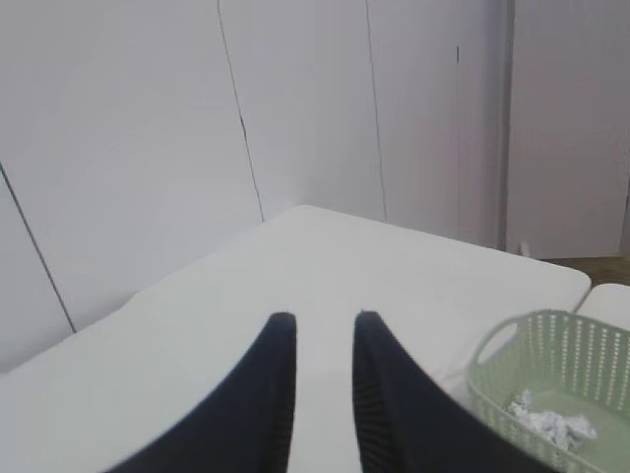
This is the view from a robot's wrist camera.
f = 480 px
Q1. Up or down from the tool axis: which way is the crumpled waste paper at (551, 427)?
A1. down

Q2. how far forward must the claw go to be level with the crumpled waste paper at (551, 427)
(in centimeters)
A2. 21.9 centimeters

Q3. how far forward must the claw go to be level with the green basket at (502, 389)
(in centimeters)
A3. 28.4 centimeters

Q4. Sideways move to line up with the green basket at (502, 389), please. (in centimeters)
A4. right 17.7 centimeters

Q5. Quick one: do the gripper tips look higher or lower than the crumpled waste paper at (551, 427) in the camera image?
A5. higher

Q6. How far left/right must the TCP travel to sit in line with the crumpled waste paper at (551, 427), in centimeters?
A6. right 19.3 centimeters

